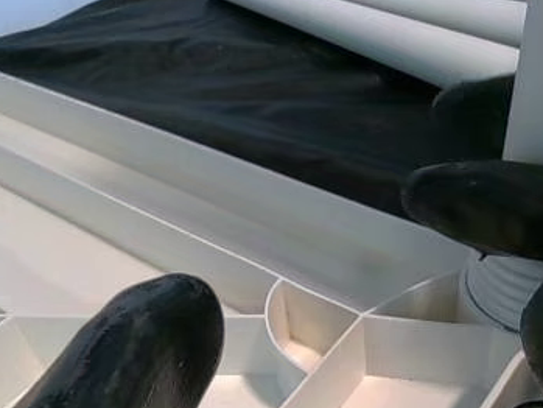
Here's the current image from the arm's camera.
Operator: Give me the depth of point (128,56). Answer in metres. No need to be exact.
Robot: About 0.51m.
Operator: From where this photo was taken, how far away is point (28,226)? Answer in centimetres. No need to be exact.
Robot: About 34cm.
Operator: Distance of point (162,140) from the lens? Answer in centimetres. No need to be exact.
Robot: About 33cm.
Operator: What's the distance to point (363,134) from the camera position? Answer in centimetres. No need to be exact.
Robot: About 38cm.
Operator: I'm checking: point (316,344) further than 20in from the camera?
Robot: No.
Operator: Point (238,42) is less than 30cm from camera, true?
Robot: No.
